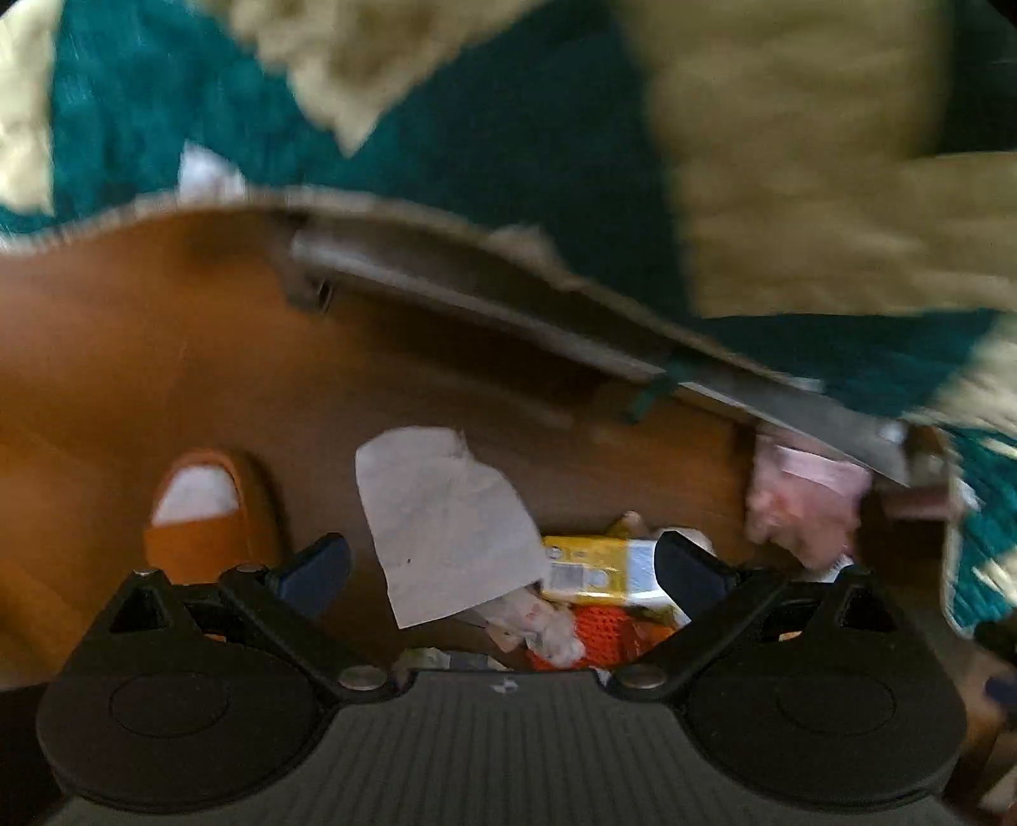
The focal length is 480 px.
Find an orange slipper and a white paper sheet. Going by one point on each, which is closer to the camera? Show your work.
Orange slipper: at (203, 520), depth: about 28.2 cm
White paper sheet: at (445, 520), depth: about 34.4 cm
Depths: 28.2 < 34.4
Closer: orange slipper
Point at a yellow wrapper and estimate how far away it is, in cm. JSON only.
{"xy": [593, 573], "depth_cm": 32.1}
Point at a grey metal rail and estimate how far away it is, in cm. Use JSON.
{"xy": [510, 319], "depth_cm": 28.4}
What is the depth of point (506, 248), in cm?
17.5
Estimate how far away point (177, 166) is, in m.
0.129
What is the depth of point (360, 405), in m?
0.369
